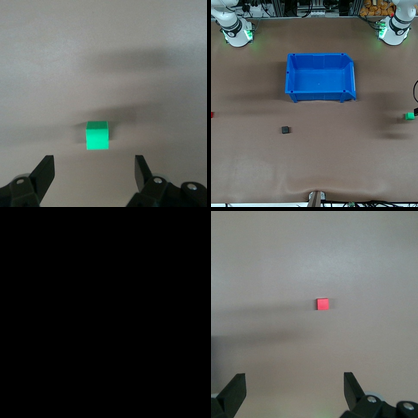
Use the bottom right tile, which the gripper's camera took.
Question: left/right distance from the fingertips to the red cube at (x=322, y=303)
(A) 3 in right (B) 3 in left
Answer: A

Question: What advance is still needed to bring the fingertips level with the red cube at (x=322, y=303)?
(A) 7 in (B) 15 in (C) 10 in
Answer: B

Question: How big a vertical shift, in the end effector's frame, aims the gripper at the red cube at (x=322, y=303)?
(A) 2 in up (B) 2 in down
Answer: A

